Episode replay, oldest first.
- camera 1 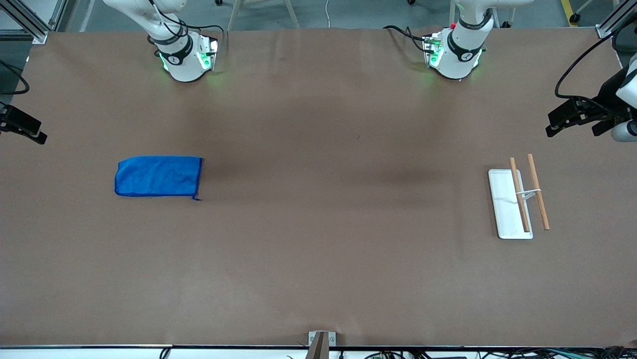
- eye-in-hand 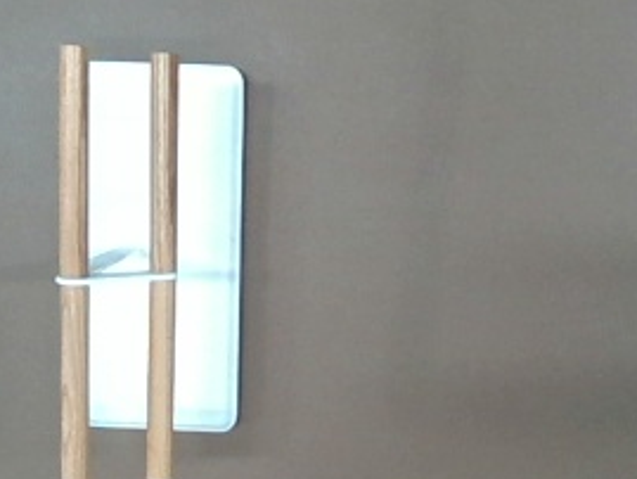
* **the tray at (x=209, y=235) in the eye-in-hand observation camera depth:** 61.3 cm.
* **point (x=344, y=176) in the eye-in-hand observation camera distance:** 61.1 cm.
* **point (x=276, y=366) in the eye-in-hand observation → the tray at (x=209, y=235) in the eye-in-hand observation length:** 9.9 cm.
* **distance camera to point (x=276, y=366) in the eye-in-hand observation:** 62.5 cm.
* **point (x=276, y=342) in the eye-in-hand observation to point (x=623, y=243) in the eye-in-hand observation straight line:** 24.3 cm.
